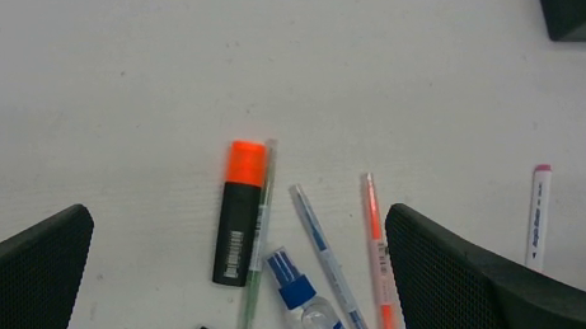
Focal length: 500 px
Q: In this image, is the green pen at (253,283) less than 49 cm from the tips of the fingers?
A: yes
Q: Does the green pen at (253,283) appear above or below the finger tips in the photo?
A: below
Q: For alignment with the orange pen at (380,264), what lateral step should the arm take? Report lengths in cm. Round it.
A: right by 10 cm
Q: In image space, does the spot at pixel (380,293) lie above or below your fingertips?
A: below
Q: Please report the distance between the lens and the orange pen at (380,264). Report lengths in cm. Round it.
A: 37 cm
